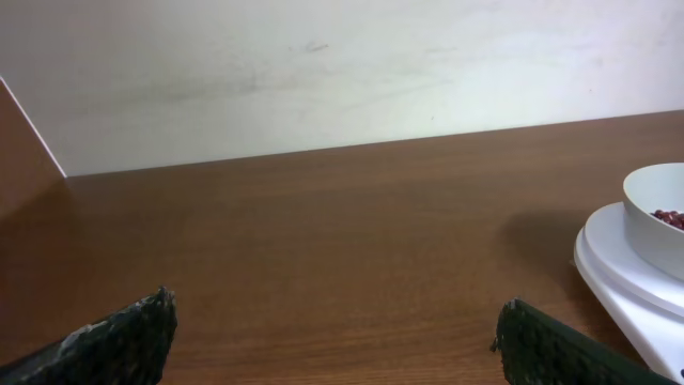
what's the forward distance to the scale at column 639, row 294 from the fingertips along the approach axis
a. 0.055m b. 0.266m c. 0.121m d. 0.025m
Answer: c
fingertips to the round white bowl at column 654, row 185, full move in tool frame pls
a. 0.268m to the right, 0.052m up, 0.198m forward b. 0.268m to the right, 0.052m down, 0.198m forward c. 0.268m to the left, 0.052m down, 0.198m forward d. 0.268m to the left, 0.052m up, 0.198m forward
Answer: b
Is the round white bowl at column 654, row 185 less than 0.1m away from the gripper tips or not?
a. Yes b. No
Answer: b
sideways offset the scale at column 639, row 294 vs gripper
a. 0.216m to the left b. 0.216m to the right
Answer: b
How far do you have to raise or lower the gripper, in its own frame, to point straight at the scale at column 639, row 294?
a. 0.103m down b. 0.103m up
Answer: a
